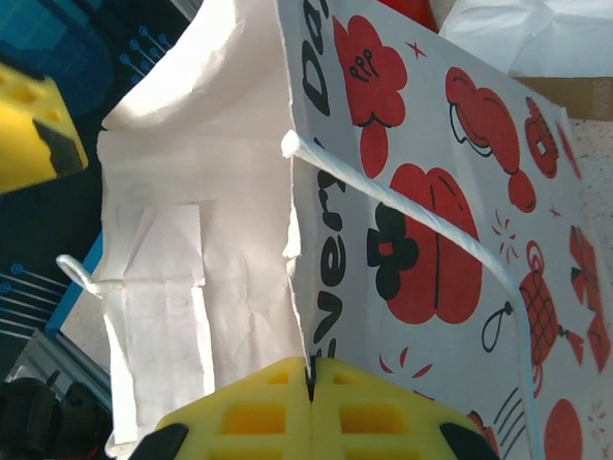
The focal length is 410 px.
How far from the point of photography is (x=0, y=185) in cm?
17.0

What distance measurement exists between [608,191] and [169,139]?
365 mm

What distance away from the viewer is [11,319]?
0.731 metres

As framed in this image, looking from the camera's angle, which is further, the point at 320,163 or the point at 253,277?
the point at 253,277

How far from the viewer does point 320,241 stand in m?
0.098

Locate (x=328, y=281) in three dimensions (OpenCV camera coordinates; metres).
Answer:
(0.005, 0.013, 0.099)

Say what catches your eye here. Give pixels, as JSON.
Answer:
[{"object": "bag", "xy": [429, 214]}]

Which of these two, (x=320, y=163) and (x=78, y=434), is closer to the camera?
(x=320, y=163)

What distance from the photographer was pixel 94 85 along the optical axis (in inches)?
30.32

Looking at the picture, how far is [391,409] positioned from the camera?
0.070 m

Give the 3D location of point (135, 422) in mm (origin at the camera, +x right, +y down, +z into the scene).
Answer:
(-79, 89, 186)

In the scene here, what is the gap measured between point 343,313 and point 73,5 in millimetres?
865

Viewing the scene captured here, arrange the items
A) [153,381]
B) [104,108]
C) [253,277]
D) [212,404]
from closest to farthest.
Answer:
[212,404]
[153,381]
[253,277]
[104,108]

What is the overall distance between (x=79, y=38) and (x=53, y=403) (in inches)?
24.68

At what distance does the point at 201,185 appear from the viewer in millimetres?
203

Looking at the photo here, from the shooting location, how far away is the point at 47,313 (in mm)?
774

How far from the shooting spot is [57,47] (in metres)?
0.713

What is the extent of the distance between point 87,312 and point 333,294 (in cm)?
72.3
